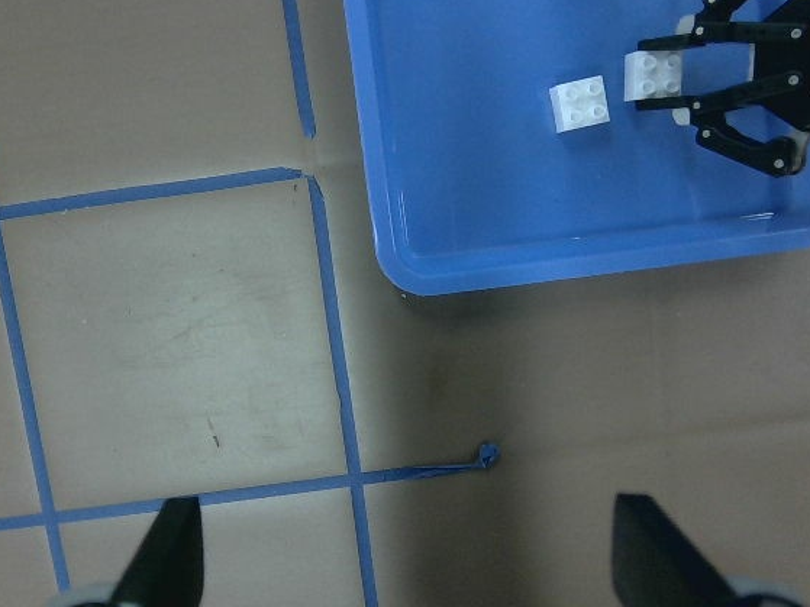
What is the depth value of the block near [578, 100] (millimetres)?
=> Approximately 465 millimetres.
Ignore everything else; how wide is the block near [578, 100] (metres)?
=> Close to 0.04 metres.
